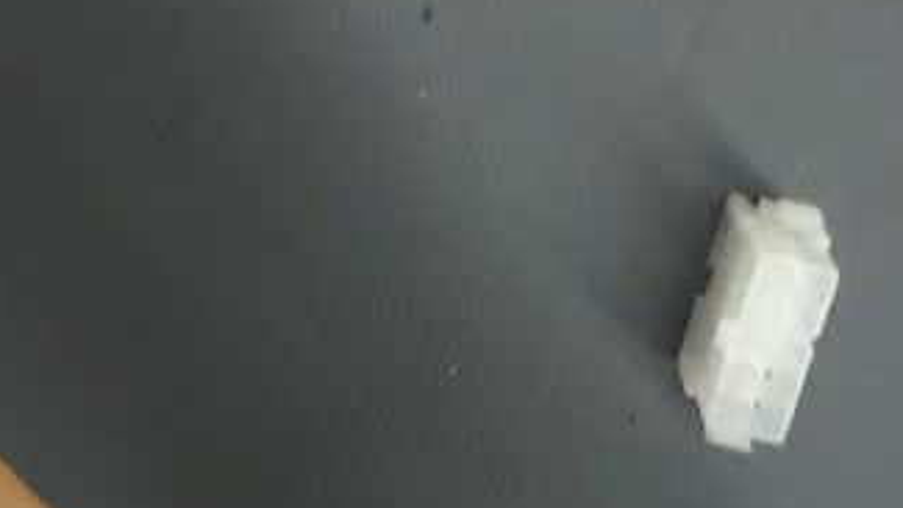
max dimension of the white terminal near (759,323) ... 0.030 m
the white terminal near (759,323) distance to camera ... 0.197 m
